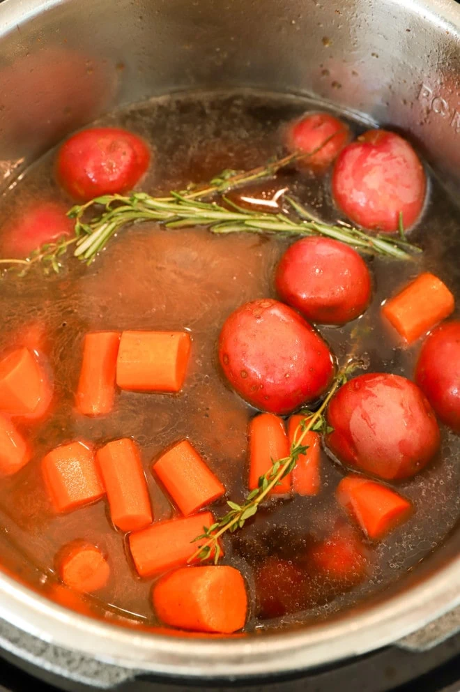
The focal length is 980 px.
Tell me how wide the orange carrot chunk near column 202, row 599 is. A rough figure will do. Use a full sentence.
The physical width of the orange carrot chunk near column 202, row 599 comes out to 3 centimetres.
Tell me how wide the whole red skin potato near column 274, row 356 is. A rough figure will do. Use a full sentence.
The physical width of the whole red skin potato near column 274, row 356 comes out to 5 centimetres.
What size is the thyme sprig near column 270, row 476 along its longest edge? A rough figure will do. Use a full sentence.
Tip to tip, the thyme sprig near column 270, row 476 measures about 11 centimetres.
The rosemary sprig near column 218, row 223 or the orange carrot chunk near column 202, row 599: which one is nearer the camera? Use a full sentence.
Of the rosemary sprig near column 218, row 223 and the orange carrot chunk near column 202, row 599, the one in front from the camera's view is the orange carrot chunk.
